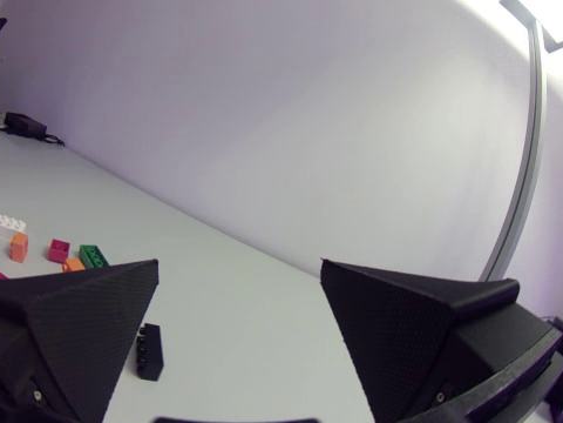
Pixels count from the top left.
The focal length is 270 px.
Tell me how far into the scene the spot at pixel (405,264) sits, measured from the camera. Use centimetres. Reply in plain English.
The camera is separated from the spot at pixel (405,264) by 79.6 centimetres.
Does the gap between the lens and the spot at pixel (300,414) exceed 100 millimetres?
Yes.
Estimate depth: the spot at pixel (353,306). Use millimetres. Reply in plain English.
From where the picture was taken, the spot at pixel (353,306) is about 84 millimetres away.
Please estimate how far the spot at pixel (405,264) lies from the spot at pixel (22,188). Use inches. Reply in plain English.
Going straight from the spot at pixel (405,264) to the spot at pixel (22,188) covers 42.3 inches.
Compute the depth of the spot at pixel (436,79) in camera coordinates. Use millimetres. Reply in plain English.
Measured from the camera, the spot at pixel (436,79) is 696 millimetres away.
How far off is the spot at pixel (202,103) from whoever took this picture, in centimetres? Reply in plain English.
From the lens, the spot at pixel (202,103) is about 76.2 centimetres away.
